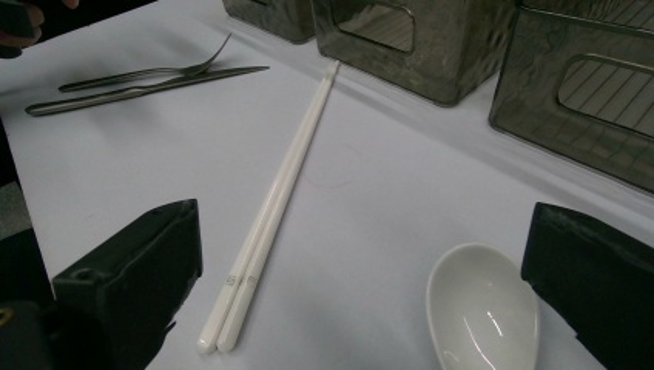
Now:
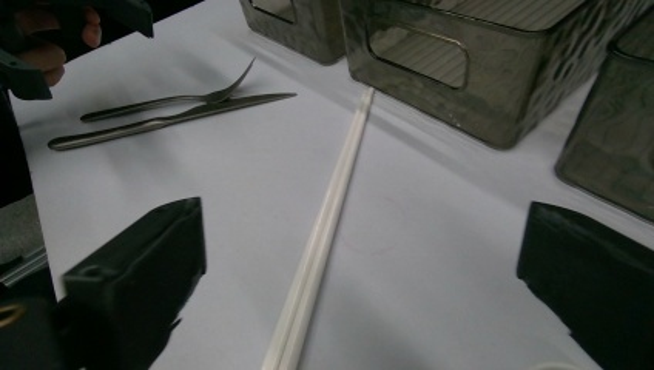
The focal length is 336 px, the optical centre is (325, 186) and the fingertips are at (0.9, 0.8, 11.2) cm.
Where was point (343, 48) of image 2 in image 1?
[313, 29]
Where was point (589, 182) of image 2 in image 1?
[515, 128]
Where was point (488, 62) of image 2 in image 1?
[430, 25]
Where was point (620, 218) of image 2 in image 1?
[539, 155]
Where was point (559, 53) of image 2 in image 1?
[487, 18]
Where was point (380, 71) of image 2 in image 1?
[344, 45]
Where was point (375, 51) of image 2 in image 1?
[339, 25]
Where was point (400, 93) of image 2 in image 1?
[361, 63]
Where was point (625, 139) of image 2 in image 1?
[537, 86]
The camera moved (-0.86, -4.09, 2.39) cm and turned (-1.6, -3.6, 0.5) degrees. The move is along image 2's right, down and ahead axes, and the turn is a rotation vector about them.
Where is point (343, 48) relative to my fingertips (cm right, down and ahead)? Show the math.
Same point in image 1: (313, 29)
Lens distortion: small
With the camera's turn undone = (313, 29) rotated by (1.6, 3.6, -0.5) degrees = (333, 17)
Shift in y = 17 - 48 = -31 px
Pixels from centre = 17 - 186 = -169 px
Depth = (focal length · move down - pixels from centre · move ahead) / shift = (336 · (-4.09) - (-169) · 2.39) / (-31) = (-1374.24 - (-403.91)) / (-31) = -970.33 / (-31) = 31.3 cm
Right of the camera = (x - centre x) · depth / focal length = (343 - 325) · 31.3 / 336 = 1.7 cm
Down from the camera = (y - centre y) · depth / focal length = (48 - 186) · 31.3 / 336 = -12.9 cm
From the fingertips = (right, down, depth) - fingertips = (1.7, -12.9, 31.3) - (0.9, 0.8, 11.2) = (0.8, -13.7, 20.1) cm
Would the fingertips close on that exact spot? no
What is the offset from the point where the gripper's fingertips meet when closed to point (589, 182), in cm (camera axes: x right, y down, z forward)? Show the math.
Same point in image 1: (515, 128)
Lens distortion: small
With the camera's turn undone = (515, 128) rotated by (1.6, 3.6, -0.5) degrees = (544, 114)
Shift in y = 114 - 182 = -68 px
Pixels from centre = 114 - 186 = -72 px
Depth = (focal length · move down - pixels from centre · move ahead) / shift = (336 · (-4.09) - (-72) · 2.39) / (-68) = (-1374.24 - (-172.08)) / (-68) = -1202.16 / (-68) = 17.7 cm
Right of the camera ≈ 14.1 cm
Down from the camera ≈ -0.2 cm
From the fingertips = (right, down, depth) - fingertips = (14.1, -0.2, 17.7) - (0.9, 0.8, 11.2) = (13.2, -1.0, 6.5) cm
Would the fingertips close on that exact spot? no
